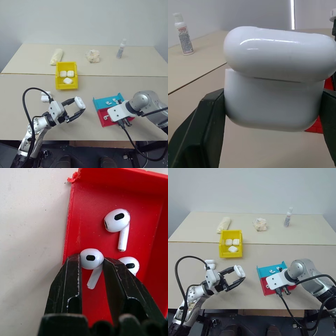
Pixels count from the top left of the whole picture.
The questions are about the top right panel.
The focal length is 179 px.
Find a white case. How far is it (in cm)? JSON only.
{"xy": [278, 87], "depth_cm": 8.4}
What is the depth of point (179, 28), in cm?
54.9
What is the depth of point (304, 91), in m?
0.084
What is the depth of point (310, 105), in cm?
8.6
